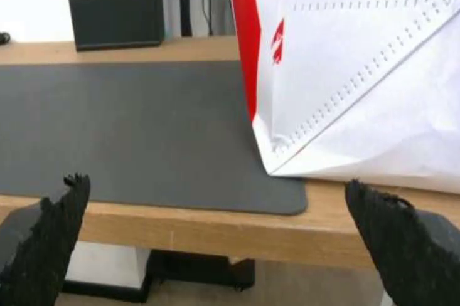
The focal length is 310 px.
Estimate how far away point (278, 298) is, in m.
1.330
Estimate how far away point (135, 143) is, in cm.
31.3
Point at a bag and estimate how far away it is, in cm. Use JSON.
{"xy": [367, 53], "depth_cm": 19.4}
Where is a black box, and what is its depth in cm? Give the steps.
Position in the image: (110, 19)
Edge pixels: (72, 22), (163, 15)
Size in the image = sqrt((163 - 72)^2 + (22 - 15)^2) = 91 px
Real size: about 21.1 cm
Distance = focal length * real size / size in the image = 310 * 21.1 / 91 = 71.9 cm
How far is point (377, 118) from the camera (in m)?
0.203
